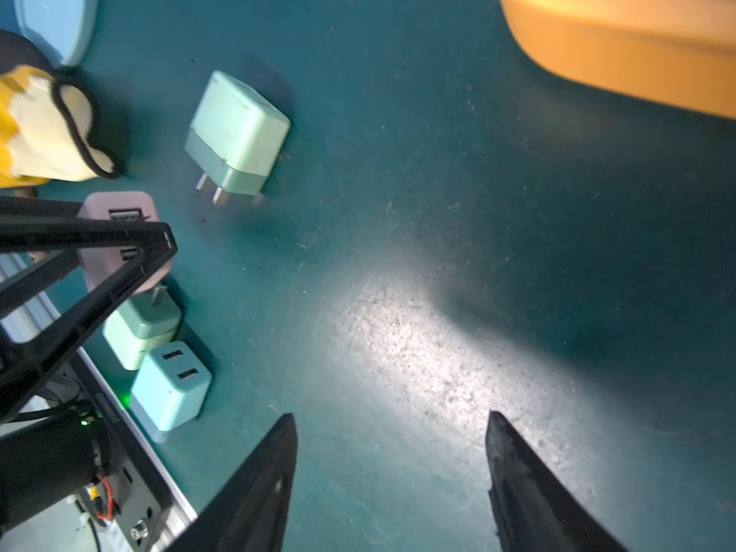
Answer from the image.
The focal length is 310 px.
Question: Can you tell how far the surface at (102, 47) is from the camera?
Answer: around 244 mm

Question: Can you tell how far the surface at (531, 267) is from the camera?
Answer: around 121 mm

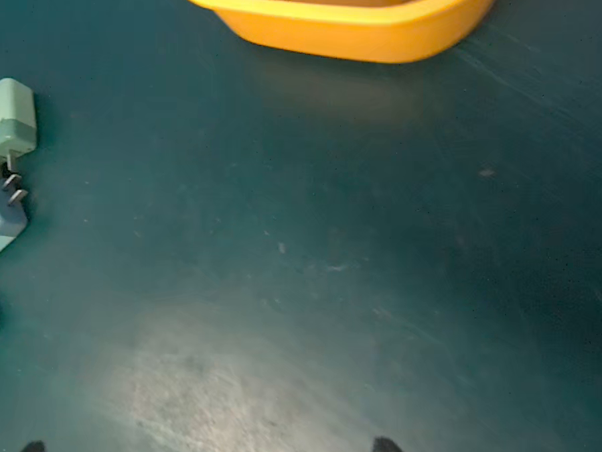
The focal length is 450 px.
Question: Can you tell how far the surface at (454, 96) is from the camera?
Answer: around 238 mm

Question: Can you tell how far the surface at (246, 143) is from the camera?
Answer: around 258 mm

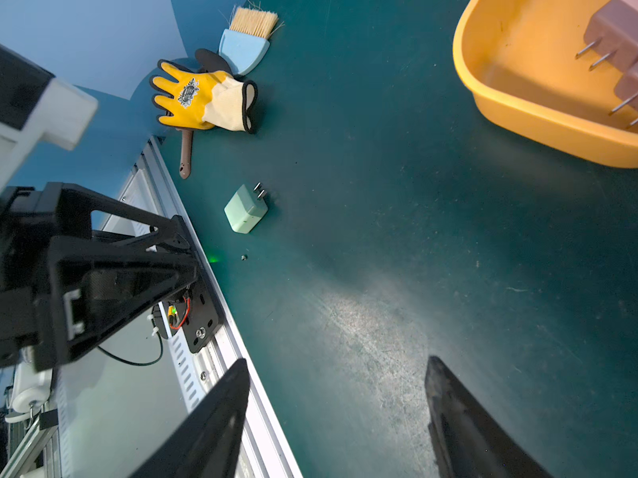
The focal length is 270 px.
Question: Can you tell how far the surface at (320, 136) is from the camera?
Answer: around 319 mm

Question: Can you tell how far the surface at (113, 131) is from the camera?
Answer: around 511 mm

